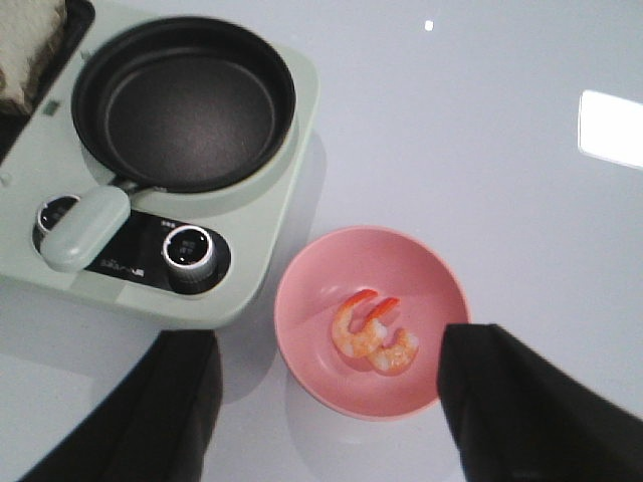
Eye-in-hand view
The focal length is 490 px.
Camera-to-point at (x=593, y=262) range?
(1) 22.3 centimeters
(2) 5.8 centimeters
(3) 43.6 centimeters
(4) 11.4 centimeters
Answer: (3)
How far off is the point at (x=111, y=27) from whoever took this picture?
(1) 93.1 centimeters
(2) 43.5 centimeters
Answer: (2)
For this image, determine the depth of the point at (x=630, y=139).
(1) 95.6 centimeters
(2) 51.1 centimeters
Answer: (2)
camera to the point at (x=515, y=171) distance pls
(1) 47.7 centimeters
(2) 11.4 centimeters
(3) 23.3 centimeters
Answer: (1)
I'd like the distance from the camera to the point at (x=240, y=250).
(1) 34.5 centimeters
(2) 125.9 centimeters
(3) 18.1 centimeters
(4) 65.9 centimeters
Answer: (1)
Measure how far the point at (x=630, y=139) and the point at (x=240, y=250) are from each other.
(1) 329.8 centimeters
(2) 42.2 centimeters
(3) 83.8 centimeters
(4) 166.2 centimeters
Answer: (2)
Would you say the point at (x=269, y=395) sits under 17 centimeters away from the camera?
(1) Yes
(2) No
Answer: (2)
